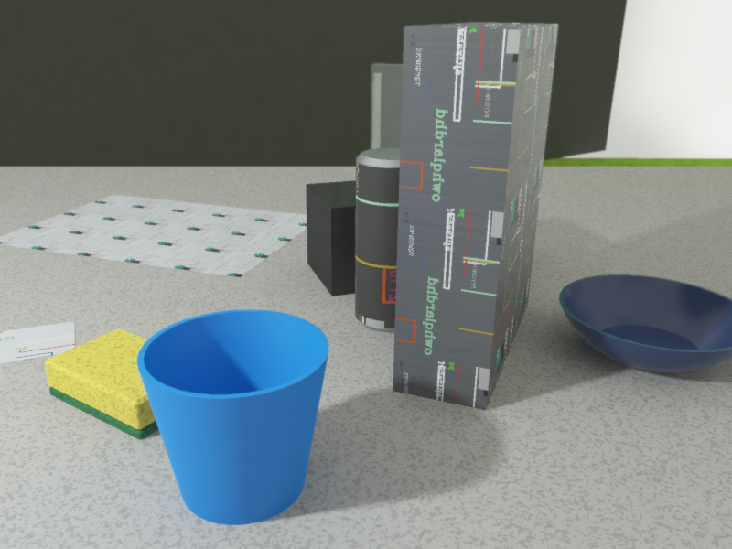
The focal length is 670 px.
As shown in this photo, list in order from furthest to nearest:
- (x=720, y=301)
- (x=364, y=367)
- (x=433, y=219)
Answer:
(x=720, y=301) > (x=364, y=367) > (x=433, y=219)

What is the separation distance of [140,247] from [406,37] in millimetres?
434

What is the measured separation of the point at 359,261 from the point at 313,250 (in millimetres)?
127

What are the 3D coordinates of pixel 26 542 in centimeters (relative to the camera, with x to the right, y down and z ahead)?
(-15.7, 12.4, 31.2)

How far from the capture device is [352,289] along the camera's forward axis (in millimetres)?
588

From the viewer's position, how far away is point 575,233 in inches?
29.89

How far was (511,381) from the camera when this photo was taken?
454 mm

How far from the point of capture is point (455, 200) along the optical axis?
381 millimetres

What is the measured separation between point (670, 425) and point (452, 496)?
0.505 feet

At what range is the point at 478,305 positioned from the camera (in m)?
0.397

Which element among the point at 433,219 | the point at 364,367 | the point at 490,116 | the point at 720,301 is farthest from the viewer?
the point at 720,301

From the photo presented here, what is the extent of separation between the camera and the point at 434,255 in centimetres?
39.7

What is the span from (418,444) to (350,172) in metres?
0.696

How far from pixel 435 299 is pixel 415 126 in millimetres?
103

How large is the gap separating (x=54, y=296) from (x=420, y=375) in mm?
340

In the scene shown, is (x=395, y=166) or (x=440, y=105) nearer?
(x=440, y=105)

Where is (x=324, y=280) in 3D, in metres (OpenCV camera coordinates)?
(-0.037, 0.005, 0.602)

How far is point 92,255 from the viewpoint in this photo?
2.205 ft

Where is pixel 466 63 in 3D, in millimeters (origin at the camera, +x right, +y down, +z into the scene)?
(53, -111, 353)

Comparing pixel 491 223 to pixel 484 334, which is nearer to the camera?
pixel 491 223

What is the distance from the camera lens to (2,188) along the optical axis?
0.918 metres

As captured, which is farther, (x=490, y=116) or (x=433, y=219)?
(x=433, y=219)

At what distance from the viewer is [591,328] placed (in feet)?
1.486
